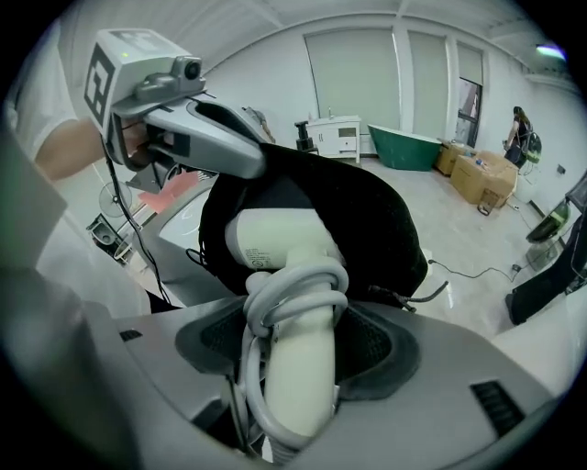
Q: From the camera's point of view, which is nearer: the surface at [268, 120] or the surface at [384, 153]?
A: the surface at [384, 153]
Q: From the camera's point of view, which is nearer: the surface at [272, 120] or the surface at [371, 168]?
A: the surface at [371, 168]
Q: From the camera's point of view, which is nearer: the surface at [177, 192] or the surface at [306, 102]?
A: the surface at [177, 192]
Q: is the surface at [234, 125] closer than 6 centimetres to the camera
A: no
Q: How far off is the surface at [384, 153] from the surface at [306, 102]? Round it. Don't use digits.
A: one hundred seventy-six centimetres
